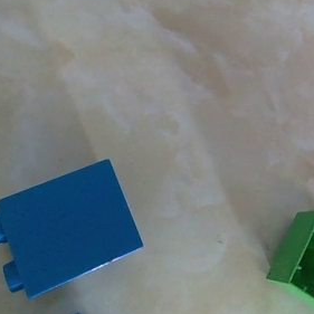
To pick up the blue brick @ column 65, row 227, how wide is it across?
1.5 inches

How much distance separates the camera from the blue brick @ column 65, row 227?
5.5 inches

